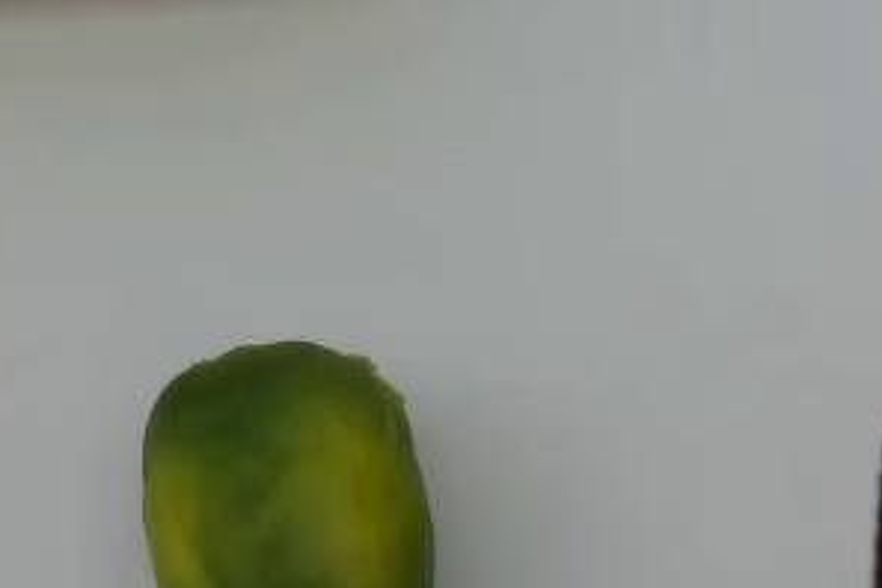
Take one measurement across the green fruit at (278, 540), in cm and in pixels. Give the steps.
Real size ≈ 5.8 cm
Edge pixels: (152, 566), (429, 511)
Size in the image = √((429 - 152)² + (566 - 511)²) = 282 px
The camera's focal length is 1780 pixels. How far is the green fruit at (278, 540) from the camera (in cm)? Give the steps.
Distance = focal length · real size / size in the image = 1780 · 5.8 / 282 = 36.6 cm
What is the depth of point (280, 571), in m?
0.353
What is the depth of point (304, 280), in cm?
46.9
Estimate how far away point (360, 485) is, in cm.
36.2
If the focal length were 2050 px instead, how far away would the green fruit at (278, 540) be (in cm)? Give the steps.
Distance = focal length · real size / size in the image = 2050 · 5.8 / 282 = 42.2 cm
